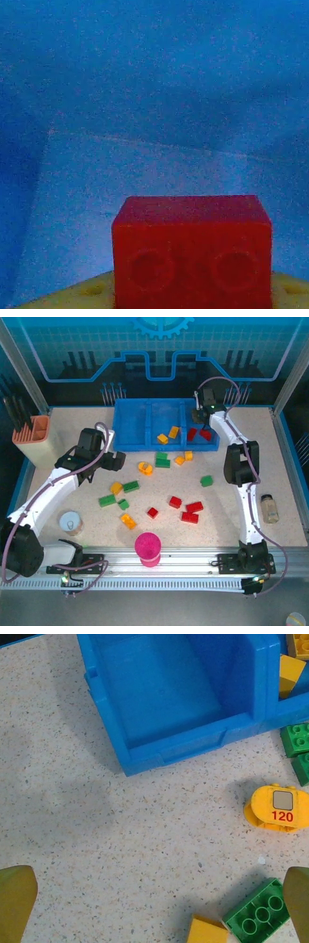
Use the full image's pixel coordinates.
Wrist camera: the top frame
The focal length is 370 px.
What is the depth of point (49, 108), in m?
0.140
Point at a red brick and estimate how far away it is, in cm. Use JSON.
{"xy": [193, 286], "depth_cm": 7.3}
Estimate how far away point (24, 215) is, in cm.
15.5
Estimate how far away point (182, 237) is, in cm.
7.2
